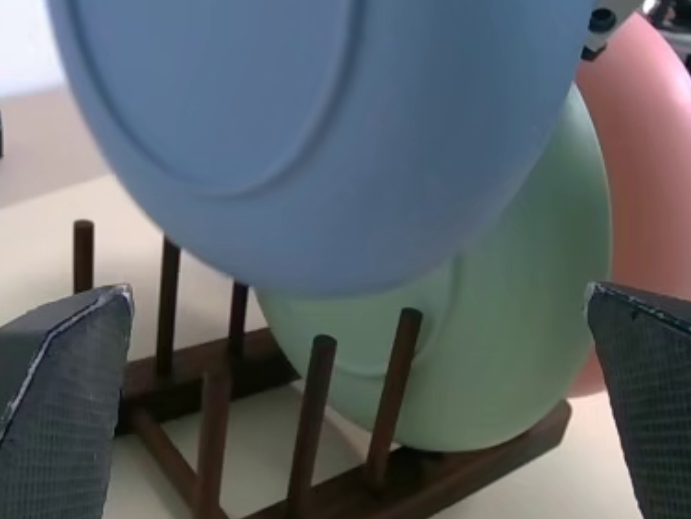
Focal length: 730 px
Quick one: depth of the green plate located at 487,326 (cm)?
25.7 cm.
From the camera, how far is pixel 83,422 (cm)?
8.2 cm.
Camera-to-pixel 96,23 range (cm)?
21.0 cm.
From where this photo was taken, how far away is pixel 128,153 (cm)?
22.9 cm.
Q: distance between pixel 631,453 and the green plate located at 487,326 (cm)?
16.2 cm.
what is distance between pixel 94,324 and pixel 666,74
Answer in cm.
27.1 cm.
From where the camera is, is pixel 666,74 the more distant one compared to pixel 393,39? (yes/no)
Yes.
